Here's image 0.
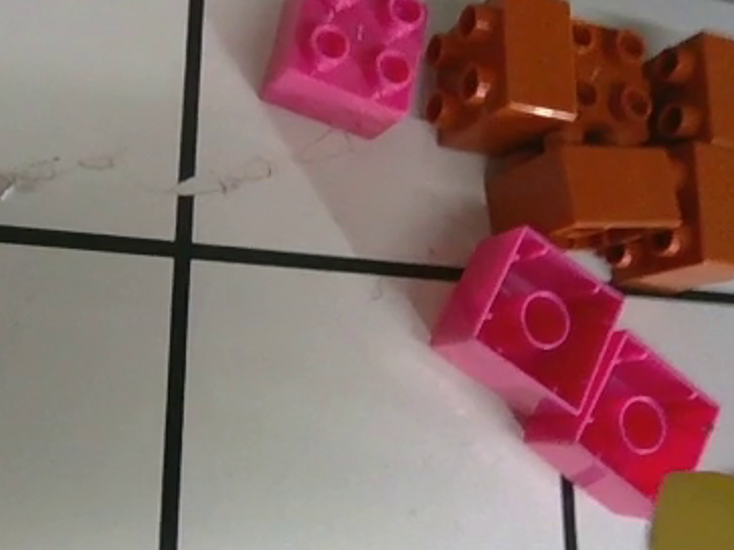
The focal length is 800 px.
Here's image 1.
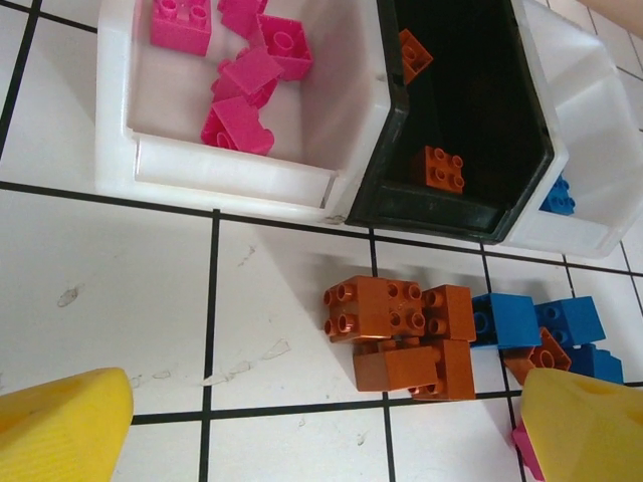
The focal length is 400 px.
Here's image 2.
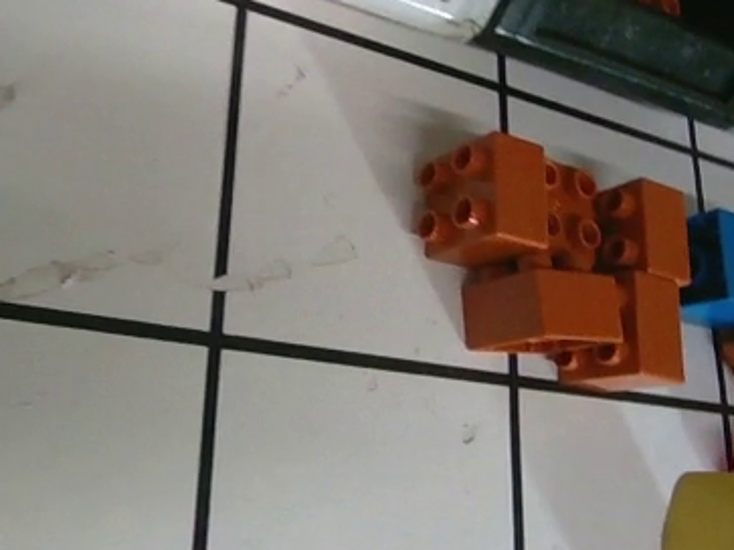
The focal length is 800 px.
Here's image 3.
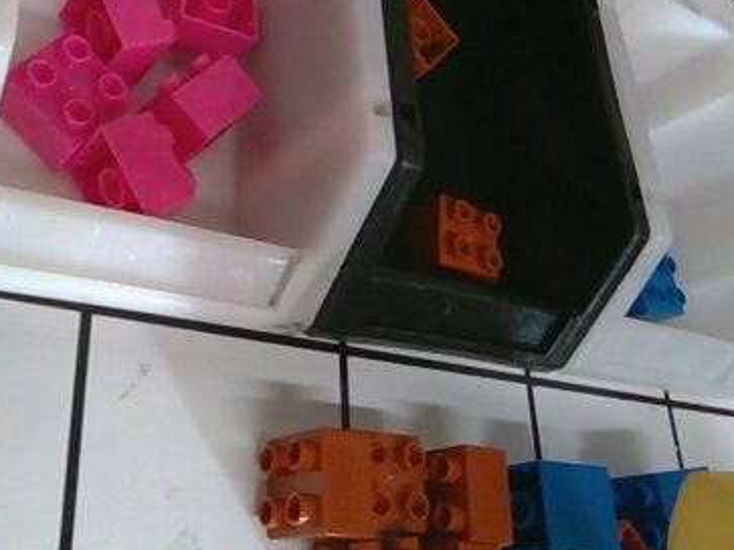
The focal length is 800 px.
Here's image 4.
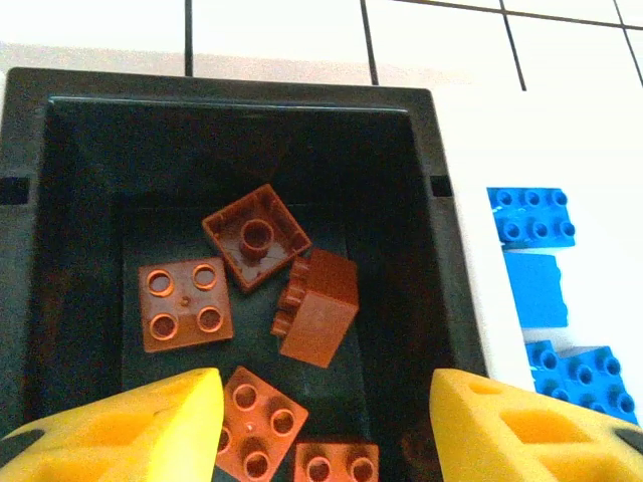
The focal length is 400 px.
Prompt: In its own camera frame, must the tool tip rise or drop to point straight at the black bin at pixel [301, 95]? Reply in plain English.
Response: The gripper should go up.

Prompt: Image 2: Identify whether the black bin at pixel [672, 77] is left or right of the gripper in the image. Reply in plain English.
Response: Right, as far as I can tell.

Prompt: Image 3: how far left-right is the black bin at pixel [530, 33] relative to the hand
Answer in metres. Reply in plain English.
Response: Approximately 0.114 meters right.

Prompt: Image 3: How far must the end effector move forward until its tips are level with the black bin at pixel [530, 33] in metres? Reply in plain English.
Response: That'd be 0.282 meters.

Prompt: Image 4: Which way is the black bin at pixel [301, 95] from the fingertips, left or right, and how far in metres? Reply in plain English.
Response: Should be 0.007 meters left.

